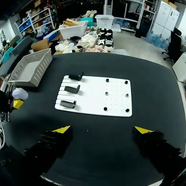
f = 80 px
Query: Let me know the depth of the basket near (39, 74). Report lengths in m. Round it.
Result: The estimated depth of the basket near (39, 74) from the camera is 0.37 m.
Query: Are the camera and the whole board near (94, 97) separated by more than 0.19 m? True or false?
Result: true
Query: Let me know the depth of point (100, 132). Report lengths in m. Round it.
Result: The z-distance from the camera to point (100, 132) is 0.26 m.
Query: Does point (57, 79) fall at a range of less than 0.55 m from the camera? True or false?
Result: true
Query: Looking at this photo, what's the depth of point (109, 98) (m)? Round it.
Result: Measured from the camera, point (109, 98) is 0.30 m away.
